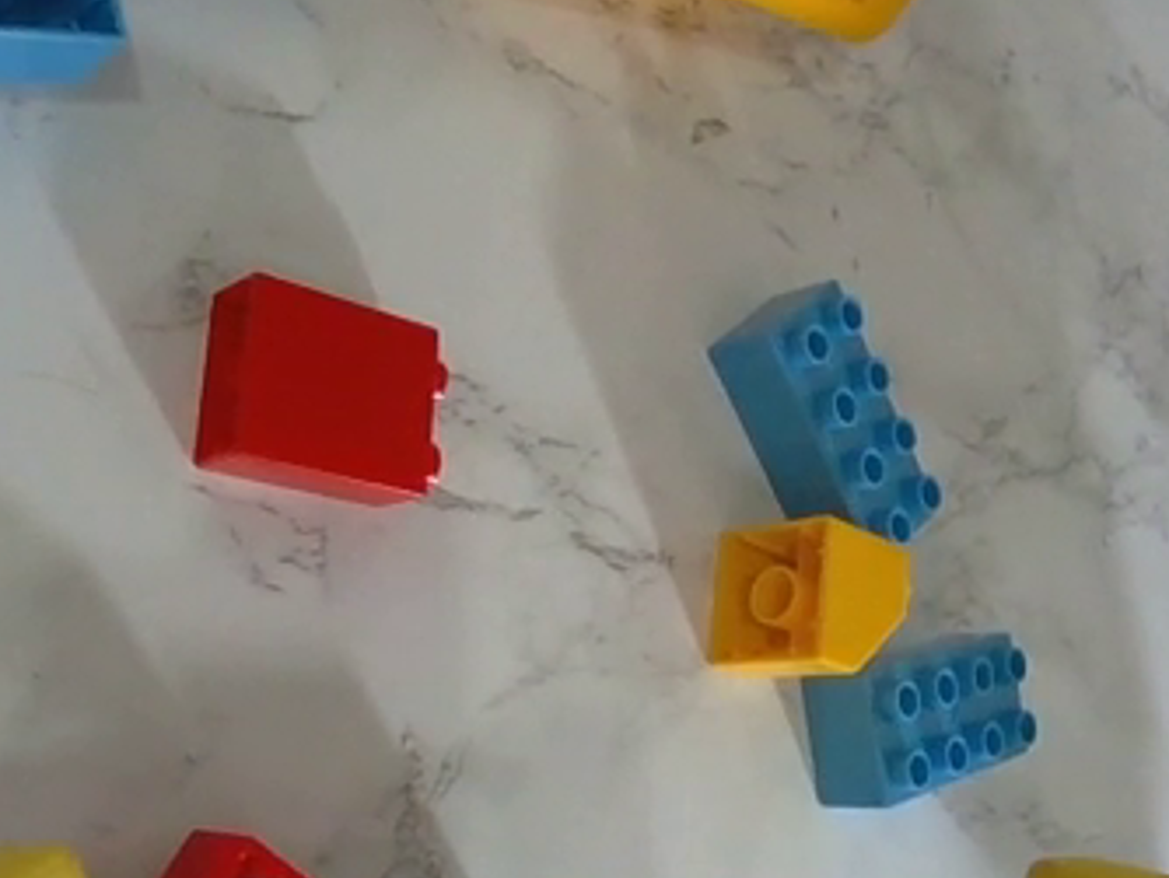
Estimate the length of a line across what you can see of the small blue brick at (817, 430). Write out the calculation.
Actual span ≈ 3.4 cm
Opposite edges: (761, 457), (887, 398)
Span in pixels = √((887 - 761)² + (457 - 398)²) = 139 px
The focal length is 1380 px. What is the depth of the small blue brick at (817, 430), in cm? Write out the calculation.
Depth = focal length × actual span / span in pixels = 1380 × 3.4 / 139 = 33.8 cm
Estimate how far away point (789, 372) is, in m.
0.31
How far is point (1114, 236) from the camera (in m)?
0.46
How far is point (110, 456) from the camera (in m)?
0.22
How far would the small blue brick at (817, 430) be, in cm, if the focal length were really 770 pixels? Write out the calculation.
Depth = focal length × actual span / span in pixels = 770 × 3.4 / 139 = 18.8 cm
